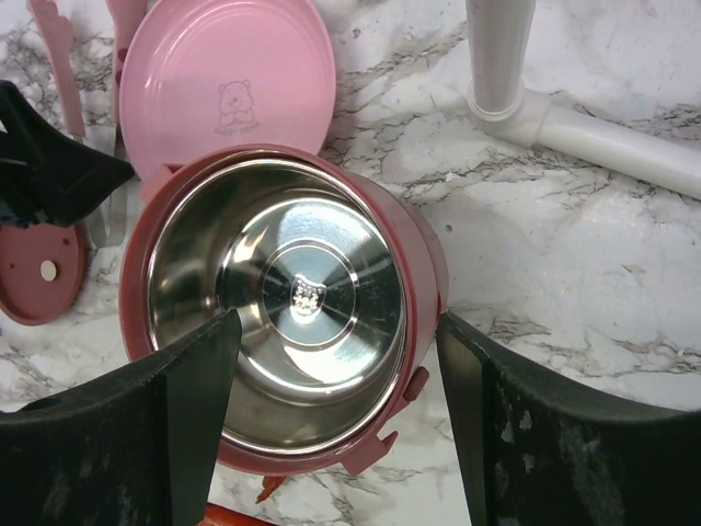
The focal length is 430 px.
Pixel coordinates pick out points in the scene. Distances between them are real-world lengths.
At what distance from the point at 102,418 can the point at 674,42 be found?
0.355m

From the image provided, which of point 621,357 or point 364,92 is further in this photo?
point 364,92

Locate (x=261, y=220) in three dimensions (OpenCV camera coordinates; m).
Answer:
(-0.051, -0.025, 0.236)

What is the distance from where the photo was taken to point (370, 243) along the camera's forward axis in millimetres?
223

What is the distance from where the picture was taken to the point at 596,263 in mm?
289

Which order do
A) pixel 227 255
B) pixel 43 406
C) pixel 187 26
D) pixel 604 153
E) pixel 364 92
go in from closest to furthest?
1. pixel 43 406
2. pixel 227 255
3. pixel 604 153
4. pixel 364 92
5. pixel 187 26

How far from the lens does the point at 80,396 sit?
79 mm

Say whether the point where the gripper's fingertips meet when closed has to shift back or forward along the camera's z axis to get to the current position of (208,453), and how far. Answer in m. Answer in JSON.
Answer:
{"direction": "back", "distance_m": 0.032}

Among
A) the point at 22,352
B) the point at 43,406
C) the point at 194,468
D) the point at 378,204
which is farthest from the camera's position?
the point at 22,352

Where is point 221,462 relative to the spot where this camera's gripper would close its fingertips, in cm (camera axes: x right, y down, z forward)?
(-5.4, 6.9, 4.3)

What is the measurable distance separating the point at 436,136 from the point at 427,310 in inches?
6.80

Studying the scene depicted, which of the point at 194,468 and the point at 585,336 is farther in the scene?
the point at 585,336

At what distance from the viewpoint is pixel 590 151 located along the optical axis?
0.266 metres

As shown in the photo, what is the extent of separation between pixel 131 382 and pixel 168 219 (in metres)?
0.138

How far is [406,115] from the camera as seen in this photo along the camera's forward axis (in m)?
0.322

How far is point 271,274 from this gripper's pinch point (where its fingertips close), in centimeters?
10.4

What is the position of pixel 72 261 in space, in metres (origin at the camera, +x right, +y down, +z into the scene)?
(-0.278, -0.005, 0.420)

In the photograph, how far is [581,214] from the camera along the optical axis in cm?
29.0

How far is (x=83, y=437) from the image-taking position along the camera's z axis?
0.064m

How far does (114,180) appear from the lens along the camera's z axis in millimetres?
358

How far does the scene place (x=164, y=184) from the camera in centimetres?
19.4

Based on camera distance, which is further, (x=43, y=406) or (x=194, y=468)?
(x=194, y=468)

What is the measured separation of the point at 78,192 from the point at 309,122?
18.7 centimetres

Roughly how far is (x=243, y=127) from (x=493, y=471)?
1.104 feet

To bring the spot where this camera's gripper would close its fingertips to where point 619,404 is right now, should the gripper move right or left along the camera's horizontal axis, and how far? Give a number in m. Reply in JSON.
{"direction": "right", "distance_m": 0.049}

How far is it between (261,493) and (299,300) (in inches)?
9.09

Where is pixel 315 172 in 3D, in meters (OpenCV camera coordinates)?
(-0.016, -0.040, 0.183)
